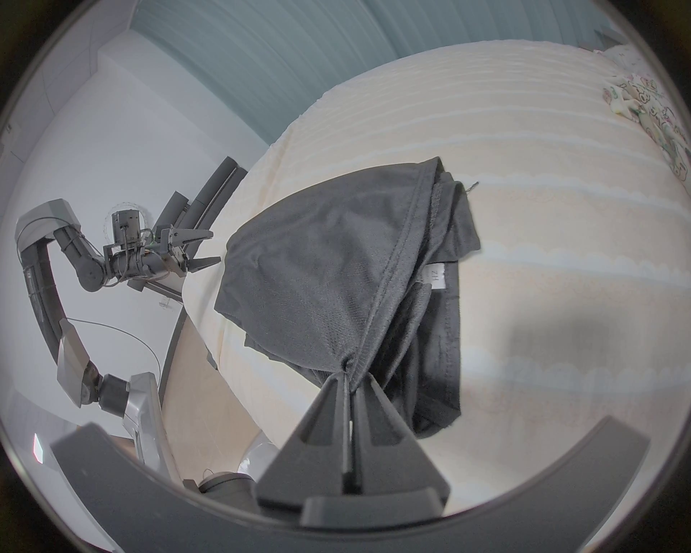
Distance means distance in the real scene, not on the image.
As the crow flies, the spot at [357, 259] to the spot at [226, 363] is 0.240 m.
As the crow flies, the spot at [275, 180] to the spot at [325, 124] is 0.242 m.
As the crow flies, the spot at [300, 126] to the spot at [312, 123] is 0.137 m.
The spot at [275, 180] has a depth from the camera of 0.412 m.
Between the spot at [357, 259] and the spot at [312, 123], the object deeper in the scene is the spot at [312, 123].
The z-distance from the camera to the spot at [300, 126] is 0.640 m.
